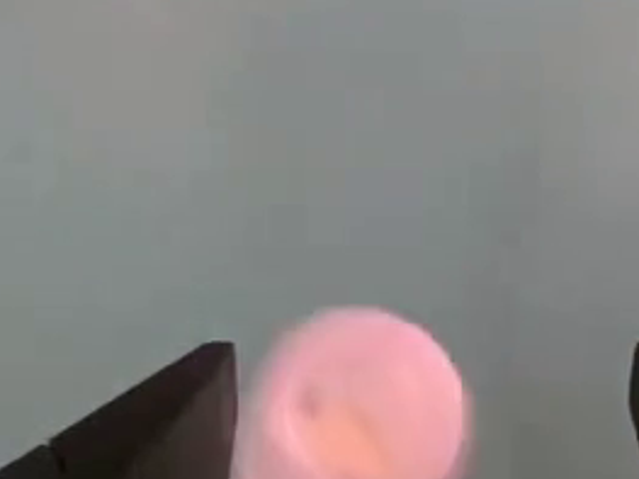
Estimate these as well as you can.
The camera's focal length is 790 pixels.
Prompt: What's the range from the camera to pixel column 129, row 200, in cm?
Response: 18.3 centimetres, roughly.

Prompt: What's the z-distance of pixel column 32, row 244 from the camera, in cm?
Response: 17.5 centimetres from the camera.

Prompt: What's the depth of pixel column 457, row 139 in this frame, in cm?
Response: Looks like 20.5 centimetres.

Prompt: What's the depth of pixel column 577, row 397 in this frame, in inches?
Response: Around 7.1 inches.

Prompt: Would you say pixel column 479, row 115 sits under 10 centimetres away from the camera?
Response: nope

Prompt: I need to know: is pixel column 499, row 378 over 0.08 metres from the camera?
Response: yep

